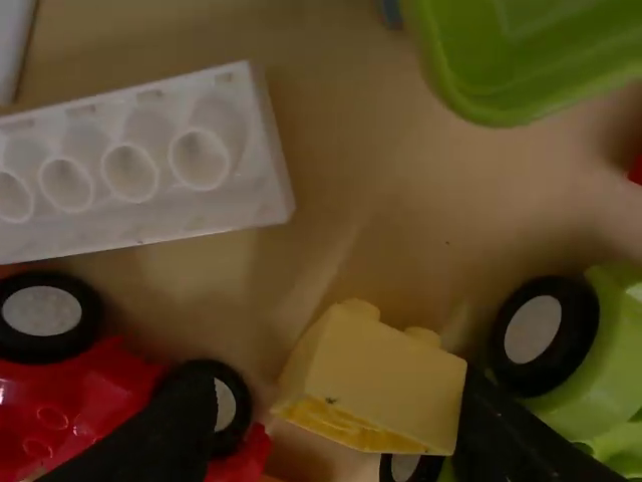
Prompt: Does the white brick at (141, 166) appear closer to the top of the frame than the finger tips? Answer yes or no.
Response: yes

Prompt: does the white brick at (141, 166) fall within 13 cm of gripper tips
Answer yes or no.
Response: yes

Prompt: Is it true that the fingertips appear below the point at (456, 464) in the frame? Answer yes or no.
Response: no

